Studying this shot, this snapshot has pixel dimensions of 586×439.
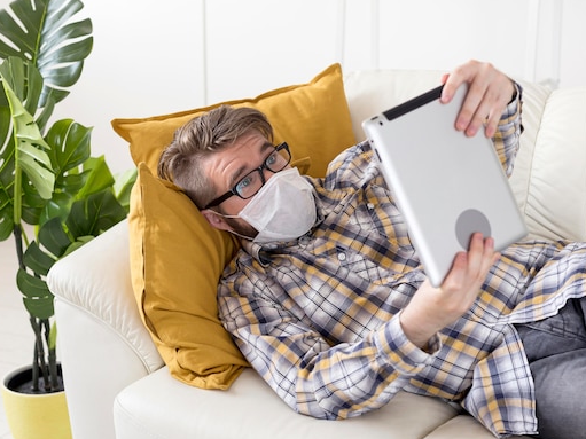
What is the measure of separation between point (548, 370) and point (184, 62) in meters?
2.28

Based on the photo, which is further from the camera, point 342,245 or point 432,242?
point 342,245

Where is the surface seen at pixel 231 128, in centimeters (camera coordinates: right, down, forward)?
(-12, -17, 181)

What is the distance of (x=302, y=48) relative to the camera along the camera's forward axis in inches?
130

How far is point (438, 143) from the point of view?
135 centimetres

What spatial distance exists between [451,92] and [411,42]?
1789mm

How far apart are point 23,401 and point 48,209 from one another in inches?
16.7

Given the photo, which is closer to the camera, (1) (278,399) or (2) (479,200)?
(2) (479,200)

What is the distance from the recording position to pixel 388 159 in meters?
1.29

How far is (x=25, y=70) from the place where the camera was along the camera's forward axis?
2.11m

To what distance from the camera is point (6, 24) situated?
7.21ft

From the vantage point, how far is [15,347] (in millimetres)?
2824

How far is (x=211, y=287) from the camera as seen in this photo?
1.76 meters

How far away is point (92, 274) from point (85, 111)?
2.15 m

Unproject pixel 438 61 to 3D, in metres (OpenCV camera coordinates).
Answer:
(0.46, -0.50, 3.11)

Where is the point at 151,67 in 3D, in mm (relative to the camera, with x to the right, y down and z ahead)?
(-524, -567, 3600)

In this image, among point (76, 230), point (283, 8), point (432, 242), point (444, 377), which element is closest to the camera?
point (432, 242)

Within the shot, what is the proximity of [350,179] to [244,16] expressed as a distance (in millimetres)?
1603

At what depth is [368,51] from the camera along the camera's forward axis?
10.5 ft

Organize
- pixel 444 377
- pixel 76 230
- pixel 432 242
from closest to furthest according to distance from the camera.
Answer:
pixel 432 242, pixel 444 377, pixel 76 230

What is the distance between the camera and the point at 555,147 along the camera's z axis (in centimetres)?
199

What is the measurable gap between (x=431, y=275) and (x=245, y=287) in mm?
544
